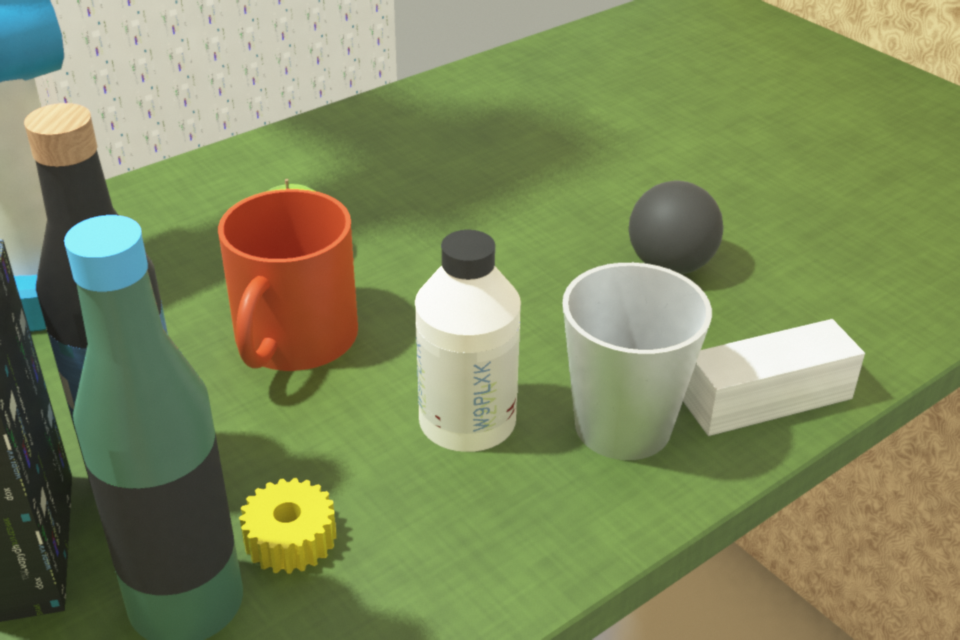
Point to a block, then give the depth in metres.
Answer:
[773,376], 0.711 metres

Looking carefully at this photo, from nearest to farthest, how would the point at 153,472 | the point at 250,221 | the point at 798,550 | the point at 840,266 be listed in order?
the point at 153,472 < the point at 250,221 < the point at 840,266 < the point at 798,550

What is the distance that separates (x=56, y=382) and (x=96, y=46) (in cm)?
119.9

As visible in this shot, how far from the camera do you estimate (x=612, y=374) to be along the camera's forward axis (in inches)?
25.82

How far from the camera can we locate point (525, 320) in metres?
0.811

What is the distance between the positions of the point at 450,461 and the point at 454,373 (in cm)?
6.2

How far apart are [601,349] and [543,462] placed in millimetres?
95

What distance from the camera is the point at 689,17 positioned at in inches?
47.34

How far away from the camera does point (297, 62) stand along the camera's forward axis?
2066 millimetres

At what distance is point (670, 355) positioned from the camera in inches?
25.35

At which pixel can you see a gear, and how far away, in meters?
[288,525], 0.637 meters

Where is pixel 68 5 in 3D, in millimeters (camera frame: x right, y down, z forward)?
(-612, -467, 1757)

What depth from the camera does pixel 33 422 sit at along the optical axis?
0.601 metres

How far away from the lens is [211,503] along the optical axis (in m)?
0.560

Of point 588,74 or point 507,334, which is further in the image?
point 588,74

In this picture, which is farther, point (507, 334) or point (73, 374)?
point (507, 334)

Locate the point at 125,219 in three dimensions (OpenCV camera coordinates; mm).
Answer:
(-147, -42, 490)

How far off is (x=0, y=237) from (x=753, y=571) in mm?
1145

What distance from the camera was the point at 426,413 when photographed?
709 millimetres
